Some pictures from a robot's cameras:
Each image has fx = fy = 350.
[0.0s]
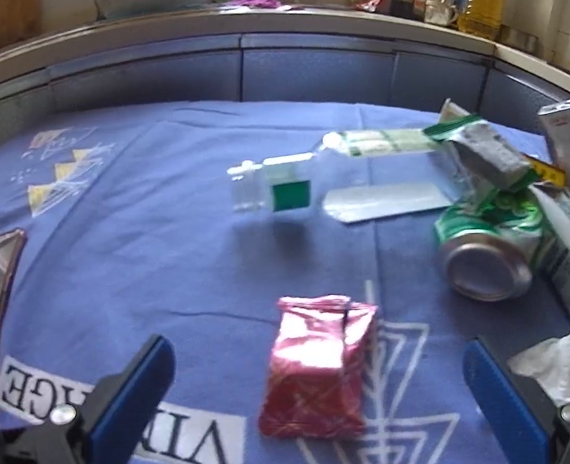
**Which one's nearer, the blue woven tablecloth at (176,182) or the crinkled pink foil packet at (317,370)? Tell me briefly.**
Going with the crinkled pink foil packet.

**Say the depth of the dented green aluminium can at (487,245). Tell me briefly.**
Estimated at 17.8 centimeters.

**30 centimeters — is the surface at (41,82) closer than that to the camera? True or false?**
False.

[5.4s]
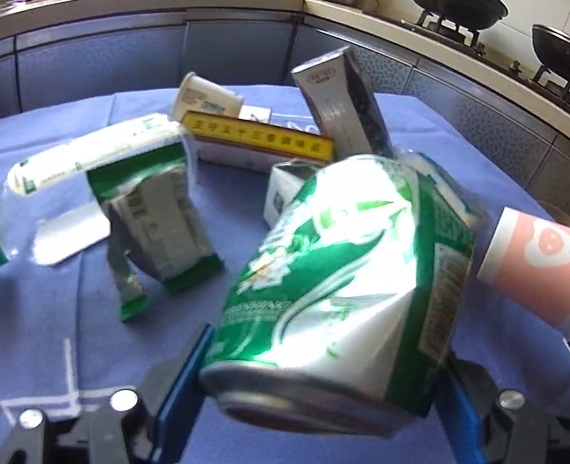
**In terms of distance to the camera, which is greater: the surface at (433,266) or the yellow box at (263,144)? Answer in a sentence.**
The farther one is the yellow box at (263,144).

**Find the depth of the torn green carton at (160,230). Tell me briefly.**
Depth: 19.6 centimeters.

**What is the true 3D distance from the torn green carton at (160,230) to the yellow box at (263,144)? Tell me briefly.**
About 10.6 centimeters.

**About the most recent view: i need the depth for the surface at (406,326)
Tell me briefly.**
7.3 centimeters or so.

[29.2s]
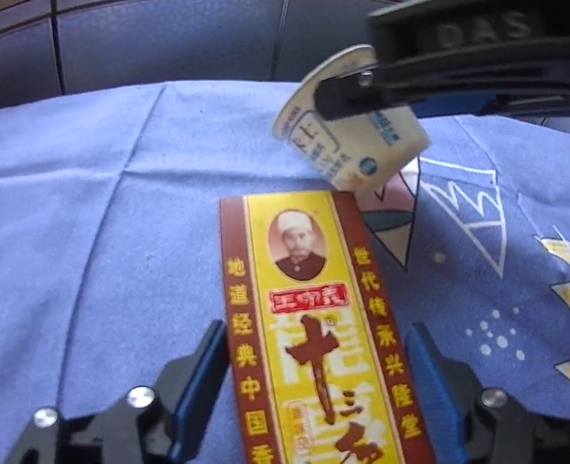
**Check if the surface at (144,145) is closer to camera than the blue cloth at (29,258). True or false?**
False.

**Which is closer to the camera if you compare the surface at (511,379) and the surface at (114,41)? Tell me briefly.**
The surface at (511,379).

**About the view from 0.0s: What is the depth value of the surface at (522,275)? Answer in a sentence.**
I'd estimate 17.1 centimeters.

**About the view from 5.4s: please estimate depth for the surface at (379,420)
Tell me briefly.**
Estimated at 6.8 centimeters.

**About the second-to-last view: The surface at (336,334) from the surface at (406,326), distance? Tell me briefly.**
Around 1.7 centimeters.

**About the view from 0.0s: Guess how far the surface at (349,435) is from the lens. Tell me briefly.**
Approximately 15.0 centimeters.

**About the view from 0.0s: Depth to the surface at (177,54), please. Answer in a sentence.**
It's roughly 57.2 centimeters from the lens.

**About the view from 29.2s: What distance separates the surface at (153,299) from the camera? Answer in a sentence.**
The camera is 14.0 centimeters from the surface at (153,299).

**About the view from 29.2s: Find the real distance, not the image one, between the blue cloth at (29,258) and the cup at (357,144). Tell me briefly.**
Approximately 17.2 centimeters.

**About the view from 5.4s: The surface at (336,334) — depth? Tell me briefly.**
Estimated at 7.2 centimeters.

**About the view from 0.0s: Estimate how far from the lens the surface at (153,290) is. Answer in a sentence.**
I'd say 21.8 centimeters.

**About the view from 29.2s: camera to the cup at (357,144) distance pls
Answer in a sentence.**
I'd estimate 15.3 centimeters.

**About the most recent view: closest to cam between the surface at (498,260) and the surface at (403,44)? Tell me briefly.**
Closer: the surface at (403,44)

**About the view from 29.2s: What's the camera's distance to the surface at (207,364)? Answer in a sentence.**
It's about 9.4 centimeters away.

